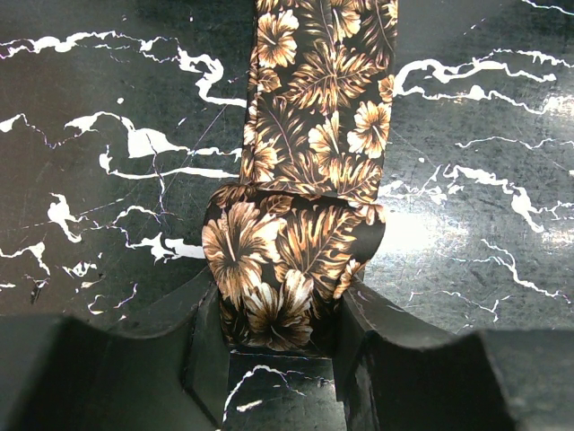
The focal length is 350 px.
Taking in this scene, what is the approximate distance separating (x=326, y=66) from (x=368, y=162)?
0.046m

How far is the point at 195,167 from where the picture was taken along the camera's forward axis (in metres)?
0.157

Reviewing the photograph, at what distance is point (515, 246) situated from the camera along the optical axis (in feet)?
0.529

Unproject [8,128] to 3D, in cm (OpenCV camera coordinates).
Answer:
(-12.5, -4.0, 15.4)

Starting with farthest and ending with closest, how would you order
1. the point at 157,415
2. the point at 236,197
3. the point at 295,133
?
1. the point at 295,133
2. the point at 236,197
3. the point at 157,415

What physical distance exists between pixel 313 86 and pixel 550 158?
0.118m

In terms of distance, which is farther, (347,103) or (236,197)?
(347,103)

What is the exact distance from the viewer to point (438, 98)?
16.4 cm

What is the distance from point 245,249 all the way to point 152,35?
0.120 metres

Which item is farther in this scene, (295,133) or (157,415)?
(295,133)

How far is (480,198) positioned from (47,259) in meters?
0.197

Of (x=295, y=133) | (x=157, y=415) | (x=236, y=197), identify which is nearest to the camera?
(x=157, y=415)

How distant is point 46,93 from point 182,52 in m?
0.064

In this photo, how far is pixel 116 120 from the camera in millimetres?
156

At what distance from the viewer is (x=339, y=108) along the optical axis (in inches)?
5.95

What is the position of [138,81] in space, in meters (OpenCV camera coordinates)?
(-0.068, -0.063, 0.158)

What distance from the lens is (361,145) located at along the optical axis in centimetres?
15.2

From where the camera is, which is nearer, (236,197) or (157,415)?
(157,415)

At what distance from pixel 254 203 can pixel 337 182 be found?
5.1cm

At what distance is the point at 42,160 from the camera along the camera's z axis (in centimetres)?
15.4

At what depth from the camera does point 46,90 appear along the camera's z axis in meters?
0.156

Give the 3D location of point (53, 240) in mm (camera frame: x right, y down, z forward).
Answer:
(-103, 9, 152)

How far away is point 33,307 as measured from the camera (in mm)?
149
